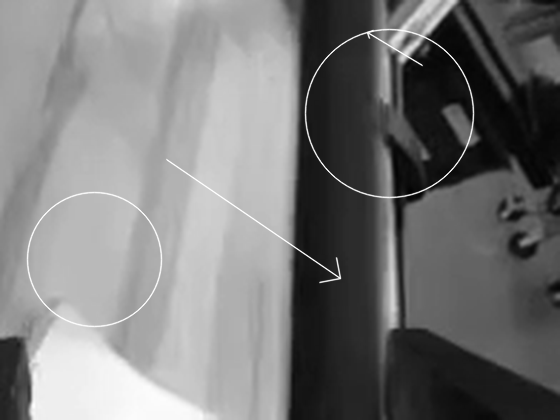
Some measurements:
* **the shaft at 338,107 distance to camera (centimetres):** 10
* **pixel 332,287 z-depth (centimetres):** 9
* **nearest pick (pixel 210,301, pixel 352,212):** pixel 352,212
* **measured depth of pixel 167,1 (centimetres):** 35
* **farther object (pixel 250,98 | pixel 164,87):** pixel 250,98
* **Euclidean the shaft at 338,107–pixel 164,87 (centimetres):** 23
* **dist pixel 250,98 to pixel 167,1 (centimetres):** 6
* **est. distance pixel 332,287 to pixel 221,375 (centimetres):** 21
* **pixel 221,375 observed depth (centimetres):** 30
